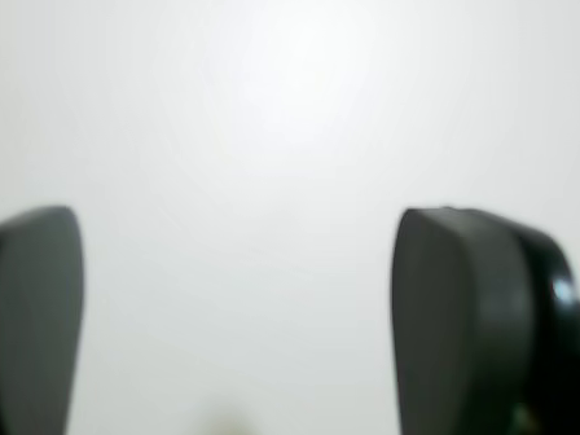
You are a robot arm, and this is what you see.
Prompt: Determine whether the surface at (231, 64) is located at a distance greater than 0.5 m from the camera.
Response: nope

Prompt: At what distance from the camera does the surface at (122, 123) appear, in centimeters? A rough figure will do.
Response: The camera is 19 cm from the surface at (122, 123).

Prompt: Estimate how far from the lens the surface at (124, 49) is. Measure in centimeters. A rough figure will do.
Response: Somewhere near 19 cm.

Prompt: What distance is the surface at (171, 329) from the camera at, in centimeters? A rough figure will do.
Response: Close to 18 cm.

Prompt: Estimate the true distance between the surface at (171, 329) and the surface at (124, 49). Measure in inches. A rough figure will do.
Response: That's roughly 3 in.

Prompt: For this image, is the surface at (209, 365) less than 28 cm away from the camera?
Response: yep

